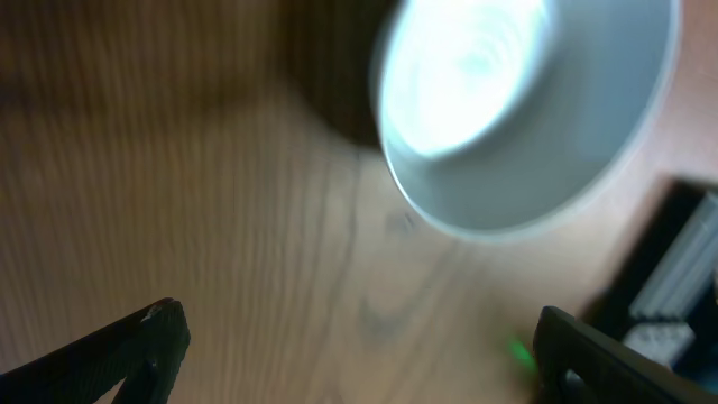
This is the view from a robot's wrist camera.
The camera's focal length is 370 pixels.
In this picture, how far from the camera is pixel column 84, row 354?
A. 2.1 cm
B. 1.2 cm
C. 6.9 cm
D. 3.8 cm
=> C
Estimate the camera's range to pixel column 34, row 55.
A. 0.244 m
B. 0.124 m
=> B
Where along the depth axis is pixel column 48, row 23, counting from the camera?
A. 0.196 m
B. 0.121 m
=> B
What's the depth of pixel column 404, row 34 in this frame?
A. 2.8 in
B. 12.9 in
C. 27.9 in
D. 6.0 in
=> D
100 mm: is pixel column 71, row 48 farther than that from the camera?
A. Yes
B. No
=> A
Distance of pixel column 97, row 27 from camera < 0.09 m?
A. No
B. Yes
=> A
